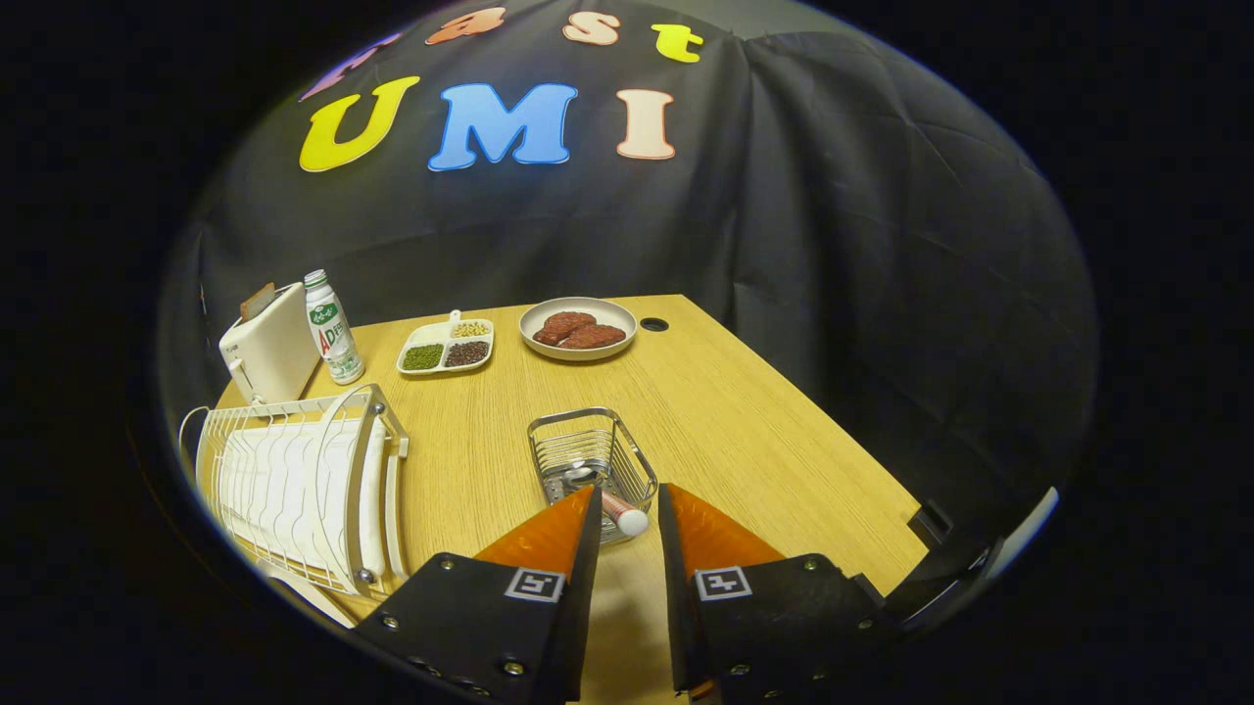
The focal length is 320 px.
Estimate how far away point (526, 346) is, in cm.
48.8
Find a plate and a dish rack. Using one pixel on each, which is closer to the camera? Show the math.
Plate: at (607, 311), depth ≈ 56.2 cm
Dish rack: at (607, 461), depth ≈ 27.1 cm
Compare the depths: 27.1 < 56.2
Answer: dish rack
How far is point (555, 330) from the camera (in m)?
0.51
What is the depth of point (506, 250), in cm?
67.6
